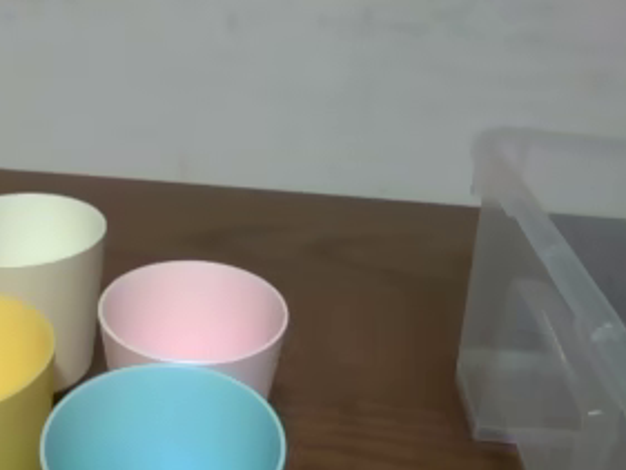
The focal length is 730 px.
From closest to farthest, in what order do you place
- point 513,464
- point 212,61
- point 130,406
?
point 130,406
point 513,464
point 212,61

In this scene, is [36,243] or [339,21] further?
[339,21]

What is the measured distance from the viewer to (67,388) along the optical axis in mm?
362

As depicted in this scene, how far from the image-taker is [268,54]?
0.559 m

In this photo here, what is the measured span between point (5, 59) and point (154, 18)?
0.122 meters

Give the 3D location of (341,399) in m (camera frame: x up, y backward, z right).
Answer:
(-0.088, -0.380, 0.015)

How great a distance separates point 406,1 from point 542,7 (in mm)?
99

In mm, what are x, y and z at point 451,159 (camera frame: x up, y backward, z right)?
(60, -602, 111)

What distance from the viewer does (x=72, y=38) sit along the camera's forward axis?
0.551m

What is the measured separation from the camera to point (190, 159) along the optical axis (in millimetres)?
596

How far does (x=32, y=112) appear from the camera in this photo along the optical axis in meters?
0.575

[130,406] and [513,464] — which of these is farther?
[513,464]

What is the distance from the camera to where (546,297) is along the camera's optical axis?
28.6 centimetres

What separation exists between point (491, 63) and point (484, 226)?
24.0 cm

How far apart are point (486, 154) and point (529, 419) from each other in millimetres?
130

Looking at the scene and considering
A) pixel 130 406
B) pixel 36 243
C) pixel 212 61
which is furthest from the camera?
pixel 212 61

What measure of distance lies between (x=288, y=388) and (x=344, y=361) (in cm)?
4.3

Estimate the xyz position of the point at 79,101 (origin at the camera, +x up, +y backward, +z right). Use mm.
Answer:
(104, -572, -185)

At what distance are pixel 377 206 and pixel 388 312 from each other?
164 mm

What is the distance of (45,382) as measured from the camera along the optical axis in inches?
10.50

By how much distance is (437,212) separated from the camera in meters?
0.609

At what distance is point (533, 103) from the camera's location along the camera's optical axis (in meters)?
0.582

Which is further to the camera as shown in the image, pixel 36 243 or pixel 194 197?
pixel 194 197
